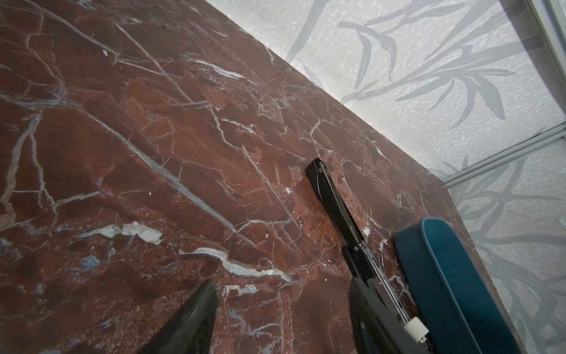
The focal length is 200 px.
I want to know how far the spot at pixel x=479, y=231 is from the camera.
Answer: Close to 71.3cm.
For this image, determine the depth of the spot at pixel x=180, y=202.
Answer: 20.8cm.
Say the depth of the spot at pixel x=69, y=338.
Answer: It's 13.0cm away.
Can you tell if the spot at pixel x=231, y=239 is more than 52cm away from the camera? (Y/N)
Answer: N
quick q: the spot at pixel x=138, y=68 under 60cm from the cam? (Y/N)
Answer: Y
